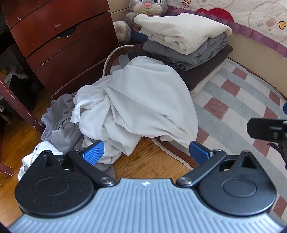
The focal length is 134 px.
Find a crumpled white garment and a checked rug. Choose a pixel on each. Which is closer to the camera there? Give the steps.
Crumpled white garment: pixel (132, 106), depth ≈ 28.7 cm
Checked rug: pixel (233, 100), depth ≈ 38.1 cm
Compare the depths: 28.7 < 38.1
Closer: crumpled white garment
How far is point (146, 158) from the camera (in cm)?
31.5
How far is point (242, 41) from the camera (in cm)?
40.9
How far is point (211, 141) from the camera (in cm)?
31.6
